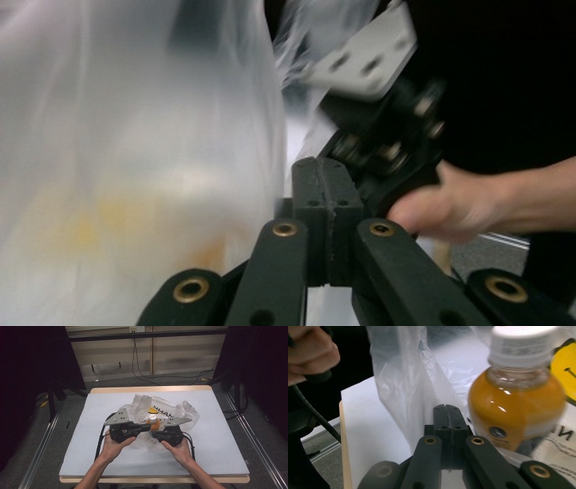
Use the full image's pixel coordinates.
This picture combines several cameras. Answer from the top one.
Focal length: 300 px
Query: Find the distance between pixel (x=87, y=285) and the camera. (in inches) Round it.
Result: Depth: 11in.
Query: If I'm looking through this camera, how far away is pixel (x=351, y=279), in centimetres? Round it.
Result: 8cm from the camera.
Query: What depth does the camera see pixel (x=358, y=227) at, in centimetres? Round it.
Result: 7cm, roughly.
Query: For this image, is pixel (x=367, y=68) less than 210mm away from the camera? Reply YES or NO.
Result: YES
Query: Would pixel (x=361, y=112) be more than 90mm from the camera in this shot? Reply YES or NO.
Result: YES
